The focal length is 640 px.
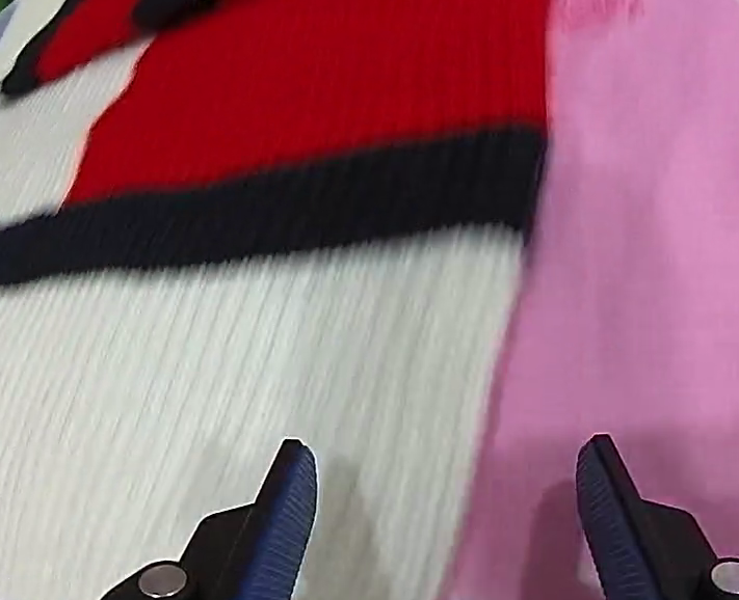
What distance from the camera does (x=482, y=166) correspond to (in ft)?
0.580

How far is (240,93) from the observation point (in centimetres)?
24.4

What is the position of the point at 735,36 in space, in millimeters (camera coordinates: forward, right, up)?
(178, 120, 89)

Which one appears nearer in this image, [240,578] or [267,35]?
[240,578]

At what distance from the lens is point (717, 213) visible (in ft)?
0.497

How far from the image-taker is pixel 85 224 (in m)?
0.245

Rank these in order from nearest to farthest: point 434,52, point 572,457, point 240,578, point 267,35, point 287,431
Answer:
point 240,578, point 572,457, point 287,431, point 434,52, point 267,35

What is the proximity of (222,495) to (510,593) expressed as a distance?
75mm

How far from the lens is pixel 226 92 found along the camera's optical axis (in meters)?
0.249

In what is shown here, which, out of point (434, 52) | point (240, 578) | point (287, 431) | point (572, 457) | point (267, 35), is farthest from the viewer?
point (267, 35)

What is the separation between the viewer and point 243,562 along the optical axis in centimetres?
8.4

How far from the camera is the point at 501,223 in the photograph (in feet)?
0.549

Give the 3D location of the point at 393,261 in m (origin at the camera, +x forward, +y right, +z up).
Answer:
(0.171, 0.006, 0.010)

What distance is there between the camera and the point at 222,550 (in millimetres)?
88

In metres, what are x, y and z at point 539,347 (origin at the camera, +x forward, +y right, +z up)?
(0.154, 0.041, -0.012)

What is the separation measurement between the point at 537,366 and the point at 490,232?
0.038m

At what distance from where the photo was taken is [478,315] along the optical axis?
160 mm

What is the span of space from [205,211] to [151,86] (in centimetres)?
10.9

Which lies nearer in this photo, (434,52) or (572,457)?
(572,457)

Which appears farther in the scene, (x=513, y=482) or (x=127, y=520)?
(x=127, y=520)

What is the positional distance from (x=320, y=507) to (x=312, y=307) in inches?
2.10

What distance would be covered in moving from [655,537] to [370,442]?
0.261ft

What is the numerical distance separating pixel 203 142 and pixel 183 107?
3.3 cm
